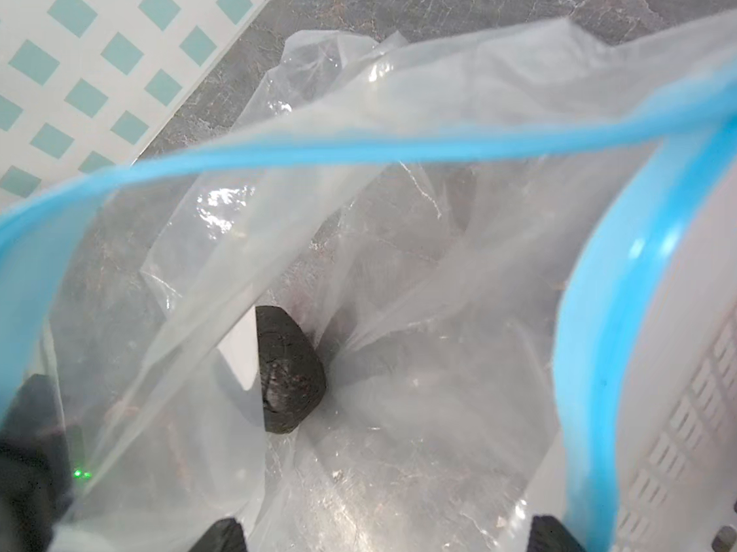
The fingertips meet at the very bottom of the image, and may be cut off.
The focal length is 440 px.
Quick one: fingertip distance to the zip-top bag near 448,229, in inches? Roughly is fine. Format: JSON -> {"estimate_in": 8}
